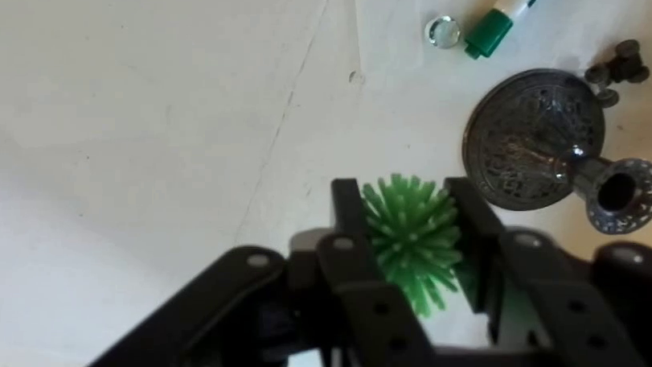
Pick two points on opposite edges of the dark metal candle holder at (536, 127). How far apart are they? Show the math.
True span ≈ 7.9 cm
Opposite edges: (507, 209), (604, 126)
Apparent span = √((604 − 507)² + (209 − 126)²) = 128 px
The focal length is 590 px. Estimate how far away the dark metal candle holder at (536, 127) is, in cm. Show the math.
Distance from the camera = focal length × true span ÷ apparent span = 590 × 7.9 ÷ 128 = 36.4 cm
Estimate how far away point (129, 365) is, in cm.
9.1
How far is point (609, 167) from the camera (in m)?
0.290
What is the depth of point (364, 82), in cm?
34.0
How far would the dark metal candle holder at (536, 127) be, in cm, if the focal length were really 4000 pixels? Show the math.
Distance from the camera = focal length × true span ÷ apparent span = 4000 × 7.9 ÷ 128 = 246.9 cm
